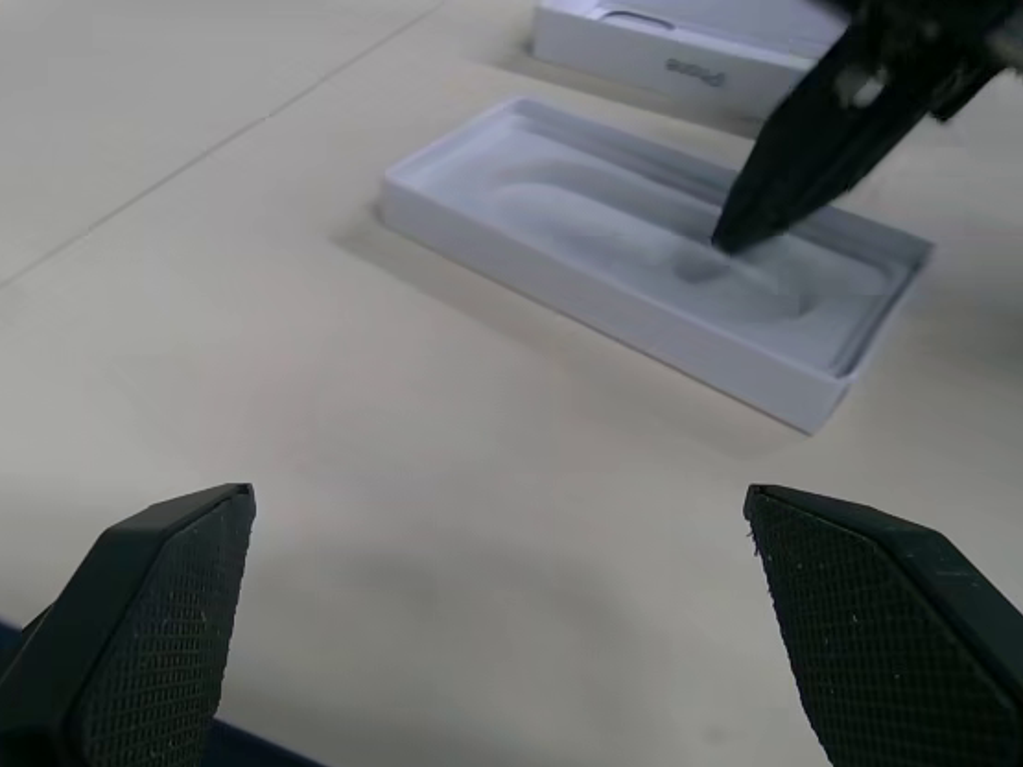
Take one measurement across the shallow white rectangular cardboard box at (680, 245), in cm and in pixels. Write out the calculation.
True size ≈ 16.9 cm
Edges: (451, 134), (877, 342)
Size in the image = √((877 − 451)² + (342 − 134)²) = 474 px
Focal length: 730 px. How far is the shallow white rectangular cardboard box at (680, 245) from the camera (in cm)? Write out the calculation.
Distance = focal length × true size / size in the image = 730 × 16.9 / 474 = 26.0 cm
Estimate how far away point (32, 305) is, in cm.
22.9
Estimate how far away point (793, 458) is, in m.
0.19
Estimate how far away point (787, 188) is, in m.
0.23
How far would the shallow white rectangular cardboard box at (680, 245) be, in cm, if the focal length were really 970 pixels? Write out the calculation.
Distance = focal length × true size / size in the image = 970 × 16.9 / 474 = 34.6 cm
